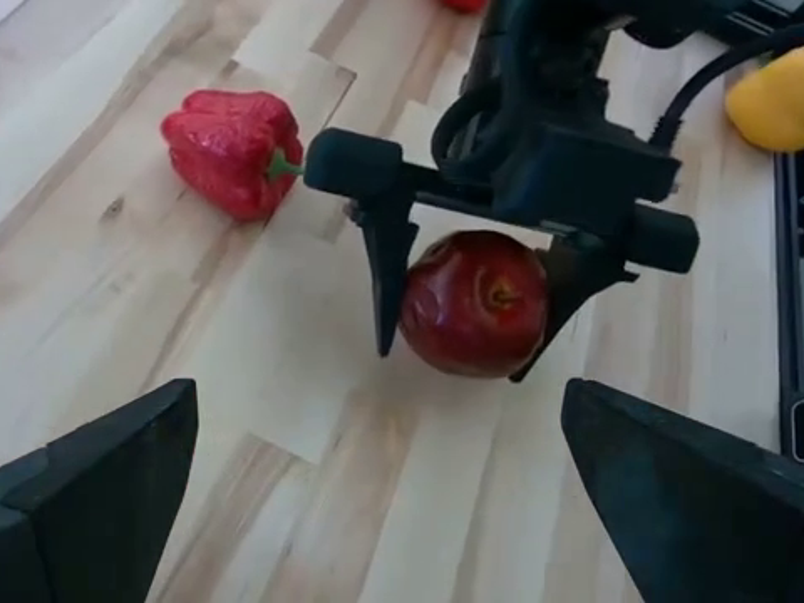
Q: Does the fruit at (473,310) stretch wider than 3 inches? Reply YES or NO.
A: NO
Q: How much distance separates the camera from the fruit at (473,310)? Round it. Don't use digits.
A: nine inches
